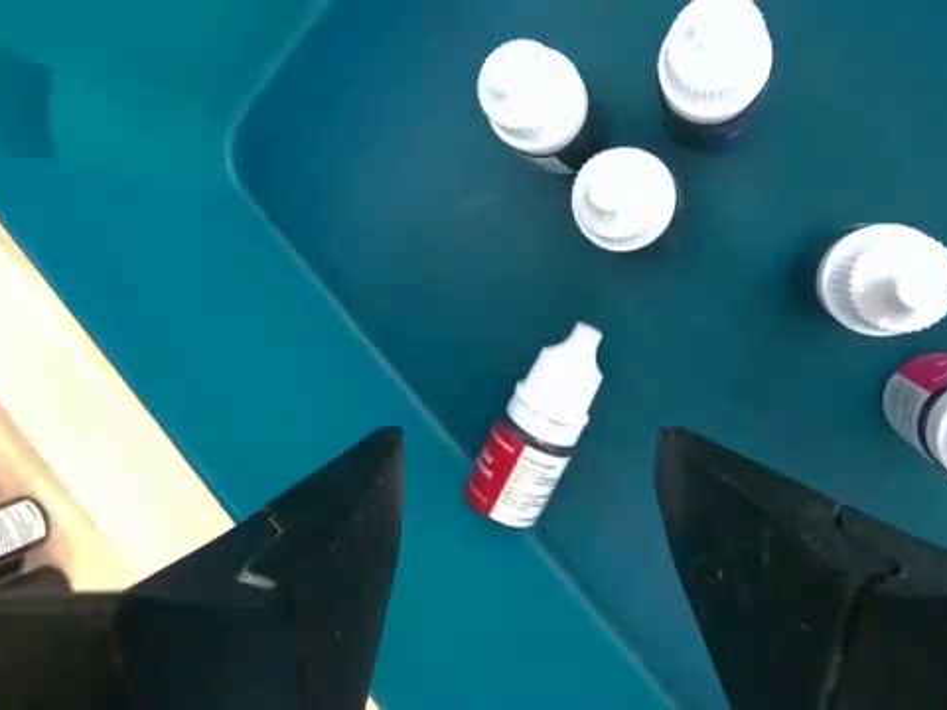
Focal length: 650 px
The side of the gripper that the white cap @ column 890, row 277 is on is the right.
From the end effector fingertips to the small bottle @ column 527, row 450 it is 3.0 cm.
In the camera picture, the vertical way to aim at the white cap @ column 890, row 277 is up.
